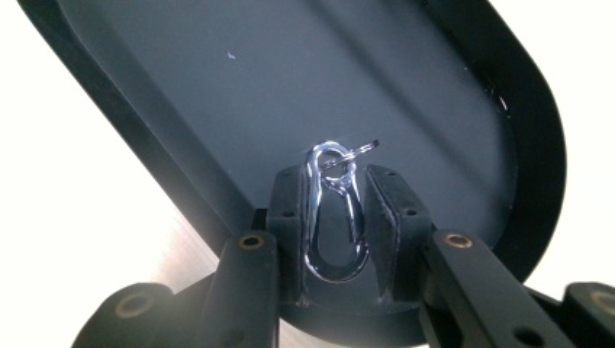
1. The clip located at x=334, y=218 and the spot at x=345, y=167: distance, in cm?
2.8 centimetres
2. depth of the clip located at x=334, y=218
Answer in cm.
16.1 centimetres
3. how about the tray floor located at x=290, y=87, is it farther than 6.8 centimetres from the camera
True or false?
True
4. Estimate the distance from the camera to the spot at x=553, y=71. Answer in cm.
15.9 centimetres
